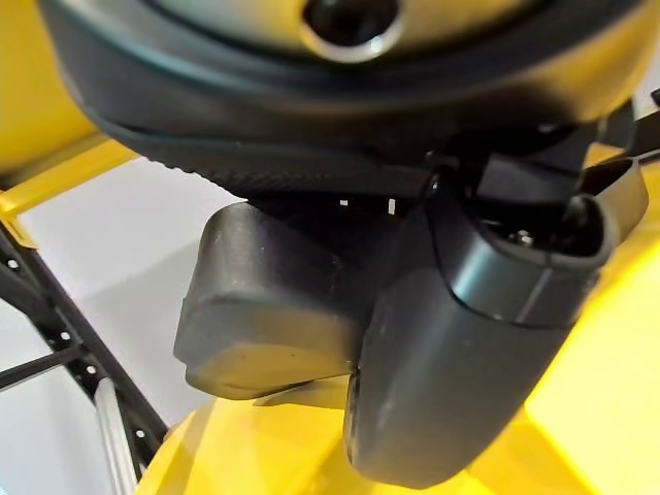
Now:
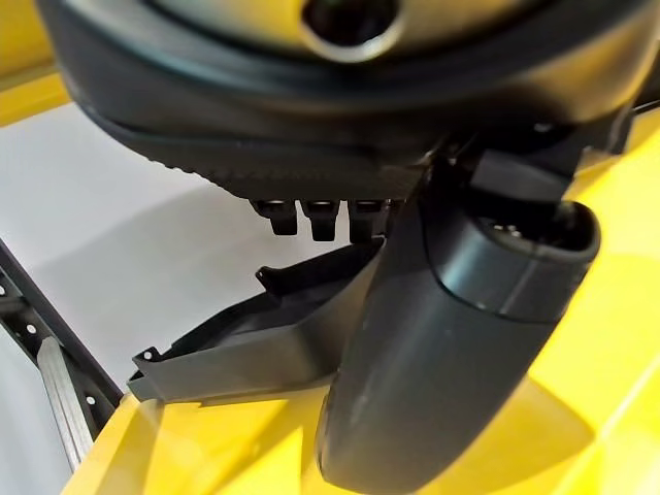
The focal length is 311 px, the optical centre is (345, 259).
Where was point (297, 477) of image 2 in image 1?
out of view
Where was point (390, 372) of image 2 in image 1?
moved
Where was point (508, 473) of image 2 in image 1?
out of view
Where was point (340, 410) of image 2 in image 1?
on the gripper
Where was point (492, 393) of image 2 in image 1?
on the gripper
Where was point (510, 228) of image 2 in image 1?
on the gripper
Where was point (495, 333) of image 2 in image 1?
on the gripper
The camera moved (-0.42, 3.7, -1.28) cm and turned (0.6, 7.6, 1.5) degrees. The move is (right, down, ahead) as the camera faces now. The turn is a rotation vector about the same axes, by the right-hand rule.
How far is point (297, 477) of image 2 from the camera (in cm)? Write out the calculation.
Match in image 1: out of view, so can't triangulate
Depth: about 10.4 cm
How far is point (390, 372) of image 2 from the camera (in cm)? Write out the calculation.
Match in image 1: it moved, so can't triangulate
Depth: about 6.6 cm
